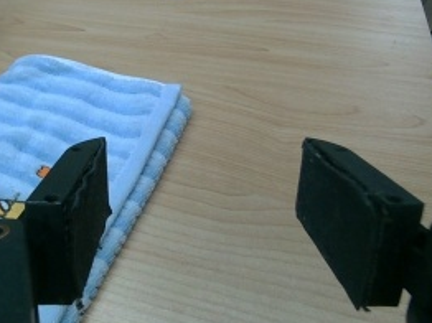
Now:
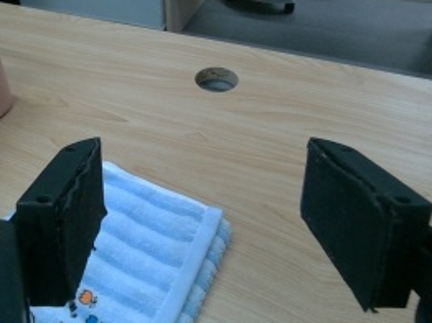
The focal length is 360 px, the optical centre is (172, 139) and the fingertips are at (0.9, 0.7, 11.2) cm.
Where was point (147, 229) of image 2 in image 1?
[105, 112]
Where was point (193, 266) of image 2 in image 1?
[151, 133]
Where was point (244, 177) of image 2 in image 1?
[205, 65]
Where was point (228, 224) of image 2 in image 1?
[187, 100]
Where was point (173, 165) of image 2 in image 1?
[133, 62]
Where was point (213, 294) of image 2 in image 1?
[175, 162]
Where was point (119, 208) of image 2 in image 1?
[75, 95]
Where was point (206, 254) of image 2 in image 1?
[165, 124]
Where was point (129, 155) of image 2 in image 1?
[87, 57]
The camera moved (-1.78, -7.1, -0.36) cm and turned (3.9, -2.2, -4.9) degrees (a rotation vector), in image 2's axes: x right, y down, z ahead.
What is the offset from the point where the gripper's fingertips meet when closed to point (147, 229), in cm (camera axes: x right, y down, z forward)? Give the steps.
In image 1: (105, 112)
Lens distortion: small
With the camera's turn undone = (105, 112) rotated by (-3.9, 2.2, 4.9) degrees = (121, 132)
Disparity in y = 132 - 229 = -97 px
Pixels from centre = 132 - 139 = -7 px
Depth = (focal length * move down - pixels from centre * move ahead) / disparity = (360 * (-7.1) - (-7) * (-0.36)) / (-97) = (-2556 - 2.52) / (-97) = -2558.52 / (-97) = 26.4 cm
Right of the camera = (x - centre x) * depth / focal length = (147 - 172) * 26.4 / 360 = -1.8 cm
Down from the camera = (y - centre y) * depth / focal length = (229 - 139) * 26.4 / 360 = 6.6 cm
From the fingertips = (right, down, depth) - fingertips = (-1.8, 6.6, 26.4) - (0.9, 0.7, 11.2) = (-2.7, 5.9, 15.2) cm
Between the fingers? no
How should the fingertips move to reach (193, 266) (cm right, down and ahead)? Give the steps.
In image 1: (151, 133)
Lens distortion: small
With the camera's turn undone = (151, 133) rotated by (-3.9, 2.2, 4.9) degrees = (164, 156)
Disparity in y = 156 - 266 = -110 px
Pixels from centre = 156 - 139 = 17 px
Depth = (focal length * move down - pixels from centre * move ahead) / disparity = (360 * (-7.1) - 17 * (-0.36)) / (-110) = (-2556 - (-6.12)) / (-110) = -2549.88 / (-110) = 23.2 cm
Right of the camera = (x - centre x) * depth / focal length = (193 - 172) * 23.2 / 360 = 1.4 cm
Down from the camera = (y - centre y) * depth / focal length = (266 - 139) * 23.2 / 360 = 8.2 cm
From the fingertips = (right, down, depth) - fingertips = (1.4, 8.2, 23.2) - (0.9, 0.7, 11.2) = (0.5, 7.5, 12.0) cm
Between the fingers? no
